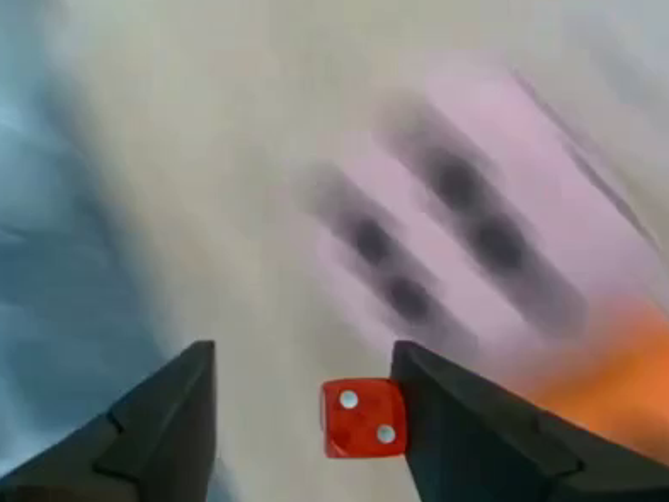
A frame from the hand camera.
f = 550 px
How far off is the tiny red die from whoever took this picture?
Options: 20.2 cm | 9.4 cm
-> 9.4 cm
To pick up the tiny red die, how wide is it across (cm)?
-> 1.5 cm
